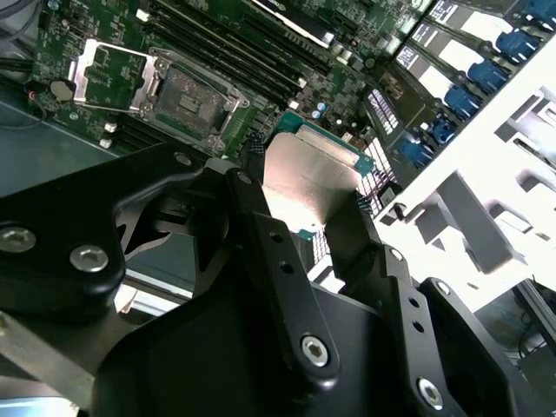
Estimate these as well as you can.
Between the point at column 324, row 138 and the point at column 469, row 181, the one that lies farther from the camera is the point at column 469, row 181.
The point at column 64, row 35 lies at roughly 12.1 in from the camera.
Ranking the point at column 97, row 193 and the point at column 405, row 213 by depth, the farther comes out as the point at column 405, row 213.
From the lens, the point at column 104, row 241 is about 2.7 in away.
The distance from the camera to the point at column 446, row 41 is 12.0 in.
